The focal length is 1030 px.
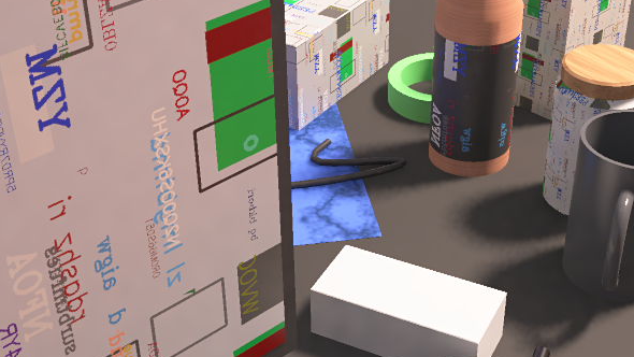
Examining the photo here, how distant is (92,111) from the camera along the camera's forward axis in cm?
42.3

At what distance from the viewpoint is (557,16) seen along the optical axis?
90.6cm

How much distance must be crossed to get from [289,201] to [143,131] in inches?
4.43

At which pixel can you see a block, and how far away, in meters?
[405,311], 0.683 meters

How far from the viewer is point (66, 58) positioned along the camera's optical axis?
403mm

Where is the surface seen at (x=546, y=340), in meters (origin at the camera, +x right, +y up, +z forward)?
(0.158, -0.111, 0.716)

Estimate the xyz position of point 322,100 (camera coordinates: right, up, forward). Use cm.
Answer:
(0.6, 7.4, 97.1)

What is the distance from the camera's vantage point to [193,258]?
50.1 cm

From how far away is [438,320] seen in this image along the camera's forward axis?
0.674 metres

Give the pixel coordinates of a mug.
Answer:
[630,203]

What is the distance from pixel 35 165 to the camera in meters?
0.414

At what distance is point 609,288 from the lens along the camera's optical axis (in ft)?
2.324

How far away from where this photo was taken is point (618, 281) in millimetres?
725
